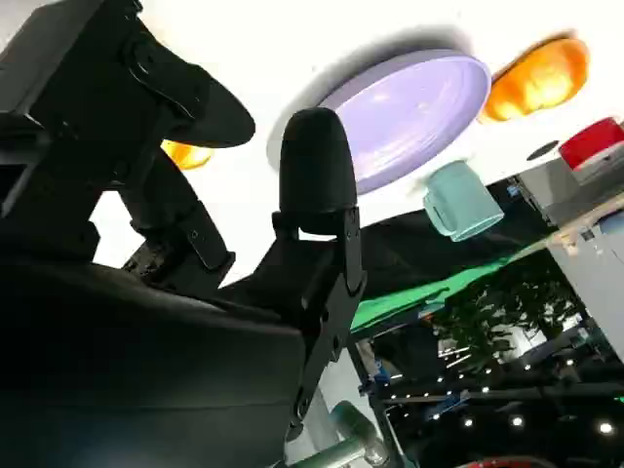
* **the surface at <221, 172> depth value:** 12.6 inches
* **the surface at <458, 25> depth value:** 10.8 inches
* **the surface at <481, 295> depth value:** 132.7 inches
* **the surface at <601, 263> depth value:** 72.6 inches
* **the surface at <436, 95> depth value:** 13.4 inches
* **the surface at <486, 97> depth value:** 13.1 inches
